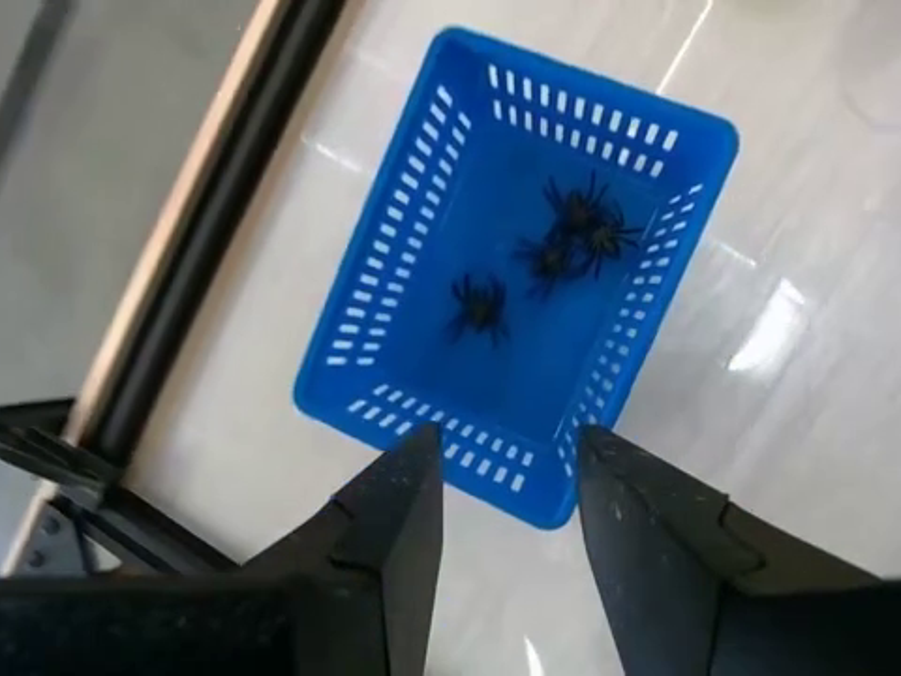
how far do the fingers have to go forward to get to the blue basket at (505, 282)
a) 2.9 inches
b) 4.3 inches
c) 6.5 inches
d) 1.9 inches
c) 6.5 inches

